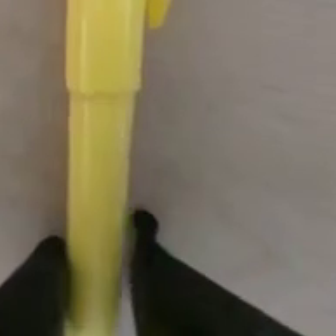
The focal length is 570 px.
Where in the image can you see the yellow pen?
(103, 60)

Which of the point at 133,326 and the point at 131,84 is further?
the point at 133,326

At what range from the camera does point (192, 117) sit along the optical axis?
0.096 meters

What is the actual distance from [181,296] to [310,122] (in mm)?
37

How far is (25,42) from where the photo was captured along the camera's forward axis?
93 millimetres

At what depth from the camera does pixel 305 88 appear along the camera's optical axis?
0.097 metres

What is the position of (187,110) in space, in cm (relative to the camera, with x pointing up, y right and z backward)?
(0.9, 0.3, -9.5)

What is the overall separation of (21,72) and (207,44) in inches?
1.23

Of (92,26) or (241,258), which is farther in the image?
(241,258)

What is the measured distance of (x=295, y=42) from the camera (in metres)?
0.094

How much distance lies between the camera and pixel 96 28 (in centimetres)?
8.3

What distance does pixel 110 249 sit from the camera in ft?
0.320

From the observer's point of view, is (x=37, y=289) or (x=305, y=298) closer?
(x=37, y=289)

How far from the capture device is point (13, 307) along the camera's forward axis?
73 mm

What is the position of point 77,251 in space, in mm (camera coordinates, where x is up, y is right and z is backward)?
(-14, -16, -96)

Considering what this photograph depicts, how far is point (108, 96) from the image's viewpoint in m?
0.087

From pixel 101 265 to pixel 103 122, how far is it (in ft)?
0.084
